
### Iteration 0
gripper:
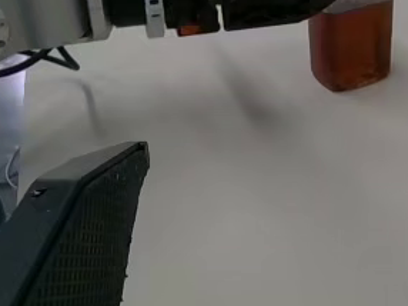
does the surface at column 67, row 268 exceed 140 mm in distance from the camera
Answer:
No
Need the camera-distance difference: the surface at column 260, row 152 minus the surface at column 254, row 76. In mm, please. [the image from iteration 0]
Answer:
-76 mm

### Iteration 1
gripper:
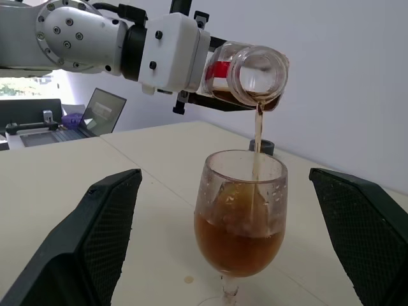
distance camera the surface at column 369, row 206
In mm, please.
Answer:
69 mm
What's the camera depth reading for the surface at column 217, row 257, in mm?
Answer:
171 mm
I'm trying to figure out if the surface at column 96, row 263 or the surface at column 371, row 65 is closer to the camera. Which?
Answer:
The surface at column 96, row 263
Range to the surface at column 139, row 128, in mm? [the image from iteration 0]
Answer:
403 mm
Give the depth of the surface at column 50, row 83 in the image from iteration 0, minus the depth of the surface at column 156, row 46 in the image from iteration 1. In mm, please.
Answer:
316 mm
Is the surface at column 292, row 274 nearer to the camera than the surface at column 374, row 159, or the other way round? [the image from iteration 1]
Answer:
The surface at column 292, row 274
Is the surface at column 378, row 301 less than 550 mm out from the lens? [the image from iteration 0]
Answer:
Yes
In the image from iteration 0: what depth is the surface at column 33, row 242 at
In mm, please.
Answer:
69 mm
